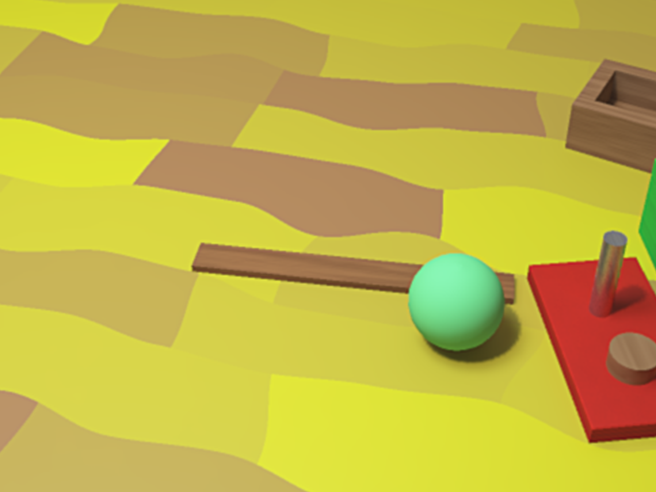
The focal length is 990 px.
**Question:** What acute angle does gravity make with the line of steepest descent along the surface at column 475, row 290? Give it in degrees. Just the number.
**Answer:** 54

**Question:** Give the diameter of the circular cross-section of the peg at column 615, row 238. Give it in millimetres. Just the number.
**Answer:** 9

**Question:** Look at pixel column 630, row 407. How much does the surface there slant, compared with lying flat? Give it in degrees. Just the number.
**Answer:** 0

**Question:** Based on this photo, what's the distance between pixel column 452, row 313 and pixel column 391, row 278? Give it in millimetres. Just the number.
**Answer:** 57

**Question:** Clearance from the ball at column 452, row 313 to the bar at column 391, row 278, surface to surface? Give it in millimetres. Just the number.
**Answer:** 7

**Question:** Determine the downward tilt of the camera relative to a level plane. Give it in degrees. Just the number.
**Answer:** 41

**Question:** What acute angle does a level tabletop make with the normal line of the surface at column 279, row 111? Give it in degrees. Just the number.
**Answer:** 90

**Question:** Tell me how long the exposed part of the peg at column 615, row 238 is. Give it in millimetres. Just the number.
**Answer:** 39

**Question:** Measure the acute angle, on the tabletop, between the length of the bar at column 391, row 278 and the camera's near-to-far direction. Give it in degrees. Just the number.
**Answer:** 80

